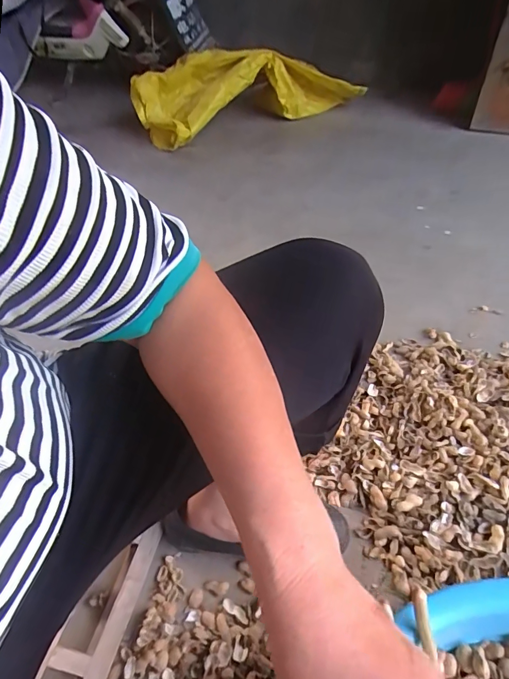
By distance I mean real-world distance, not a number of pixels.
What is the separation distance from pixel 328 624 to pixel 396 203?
113.9 centimetres

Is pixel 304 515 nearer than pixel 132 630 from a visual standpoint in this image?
Yes

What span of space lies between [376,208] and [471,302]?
45.3cm

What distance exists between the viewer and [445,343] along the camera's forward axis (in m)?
0.775

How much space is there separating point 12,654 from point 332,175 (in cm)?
133.3

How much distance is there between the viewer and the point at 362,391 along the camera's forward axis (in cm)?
72.1

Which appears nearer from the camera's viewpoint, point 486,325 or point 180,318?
point 180,318

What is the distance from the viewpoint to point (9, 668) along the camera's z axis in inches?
10.85

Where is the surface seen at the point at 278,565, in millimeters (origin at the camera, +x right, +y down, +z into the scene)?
(12, 108, 191)

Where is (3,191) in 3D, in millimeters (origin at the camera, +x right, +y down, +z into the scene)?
(-109, -64, 175)

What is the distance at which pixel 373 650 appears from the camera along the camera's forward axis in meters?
0.175

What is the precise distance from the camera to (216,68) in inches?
56.77

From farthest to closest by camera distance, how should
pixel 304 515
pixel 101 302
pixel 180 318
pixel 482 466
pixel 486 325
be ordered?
1. pixel 486 325
2. pixel 482 466
3. pixel 180 318
4. pixel 101 302
5. pixel 304 515

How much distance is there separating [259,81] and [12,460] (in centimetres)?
180.5

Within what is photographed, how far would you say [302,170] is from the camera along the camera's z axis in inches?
52.58

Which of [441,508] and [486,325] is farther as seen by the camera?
[486,325]

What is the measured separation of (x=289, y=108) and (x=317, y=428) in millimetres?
1588

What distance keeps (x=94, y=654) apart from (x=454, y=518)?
498mm

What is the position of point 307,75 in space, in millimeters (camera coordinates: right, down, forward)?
(200, -996, 1518)

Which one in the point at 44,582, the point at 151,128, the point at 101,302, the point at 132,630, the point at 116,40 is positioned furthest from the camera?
the point at 116,40

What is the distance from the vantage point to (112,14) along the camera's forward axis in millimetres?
1672

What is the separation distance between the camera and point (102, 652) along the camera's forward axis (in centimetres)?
49.3

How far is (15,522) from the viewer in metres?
0.206
